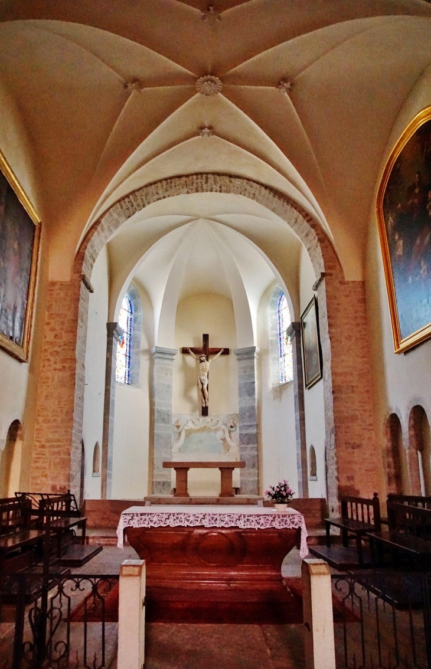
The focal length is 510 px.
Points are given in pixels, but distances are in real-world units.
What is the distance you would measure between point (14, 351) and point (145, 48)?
5.43 meters

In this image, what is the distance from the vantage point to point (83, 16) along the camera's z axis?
24.8ft

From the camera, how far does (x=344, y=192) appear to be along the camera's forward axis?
33.7ft

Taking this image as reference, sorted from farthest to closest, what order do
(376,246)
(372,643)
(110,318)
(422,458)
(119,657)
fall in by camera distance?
(110,318), (376,246), (422,458), (372,643), (119,657)

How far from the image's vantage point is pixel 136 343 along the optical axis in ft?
54.1

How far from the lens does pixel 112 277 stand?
14.6 meters

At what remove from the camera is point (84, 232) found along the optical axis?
1079 cm

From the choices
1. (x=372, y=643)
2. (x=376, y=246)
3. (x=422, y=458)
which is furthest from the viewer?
(x=376, y=246)

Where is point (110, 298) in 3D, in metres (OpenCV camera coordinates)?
(-2.98, -1.02, 14.48)

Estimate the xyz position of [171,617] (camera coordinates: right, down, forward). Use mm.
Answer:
(-468, 3009, 5406)

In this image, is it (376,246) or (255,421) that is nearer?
(376,246)

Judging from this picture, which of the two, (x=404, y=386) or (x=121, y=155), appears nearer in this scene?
(x=404, y=386)

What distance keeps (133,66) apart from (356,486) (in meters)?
8.53

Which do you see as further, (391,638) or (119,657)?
(391,638)

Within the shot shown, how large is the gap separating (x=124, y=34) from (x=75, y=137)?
91.2 inches

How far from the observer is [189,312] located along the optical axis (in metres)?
18.2

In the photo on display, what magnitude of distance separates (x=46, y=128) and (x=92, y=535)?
7.60 meters

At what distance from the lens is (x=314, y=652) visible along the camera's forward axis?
3.80 m

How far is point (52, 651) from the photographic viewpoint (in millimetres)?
4438

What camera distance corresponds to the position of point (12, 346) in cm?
834

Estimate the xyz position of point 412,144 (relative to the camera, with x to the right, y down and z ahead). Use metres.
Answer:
(2.96, -2.85, 7.63)

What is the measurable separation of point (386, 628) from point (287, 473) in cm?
975

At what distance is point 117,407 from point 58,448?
510cm
